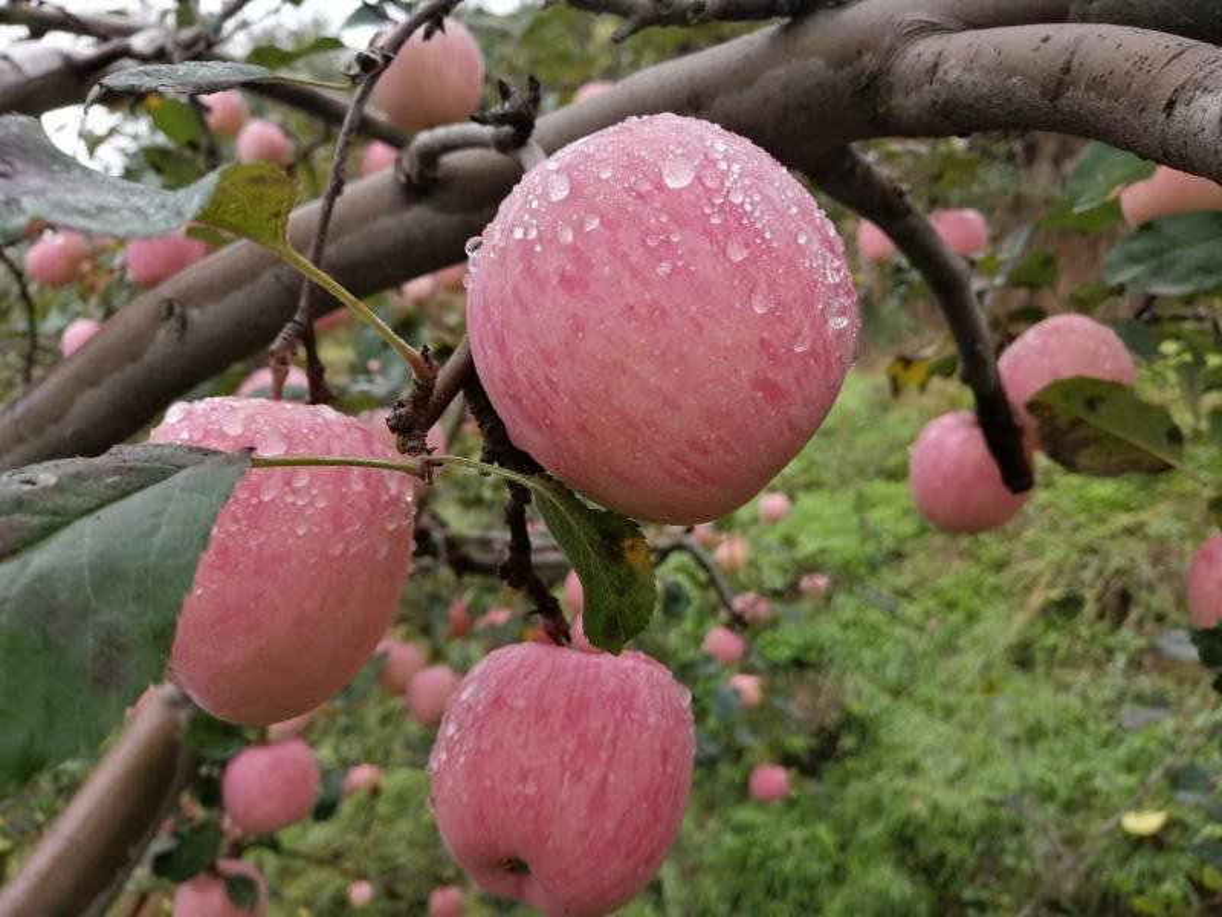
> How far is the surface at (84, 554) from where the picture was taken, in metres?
0.283 m or so.
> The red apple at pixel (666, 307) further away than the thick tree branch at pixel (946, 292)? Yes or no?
no
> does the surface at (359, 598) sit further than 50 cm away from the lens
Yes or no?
no
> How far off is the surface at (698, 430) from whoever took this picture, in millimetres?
It's about 309 mm away.
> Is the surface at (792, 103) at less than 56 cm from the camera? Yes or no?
yes
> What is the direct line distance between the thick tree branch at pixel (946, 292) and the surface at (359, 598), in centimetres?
30.1 cm or so.
